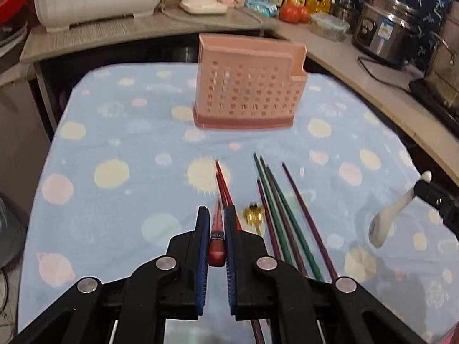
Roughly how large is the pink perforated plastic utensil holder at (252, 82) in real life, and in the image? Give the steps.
True size ≈ 15.9 cm
Opposite edges: (248, 129), (254, 37)
Apparent size = √((254 − 248)² + (129 − 37)²) = 92 px
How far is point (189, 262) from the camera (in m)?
0.077
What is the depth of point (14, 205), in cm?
78.1
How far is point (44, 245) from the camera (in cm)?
24.0
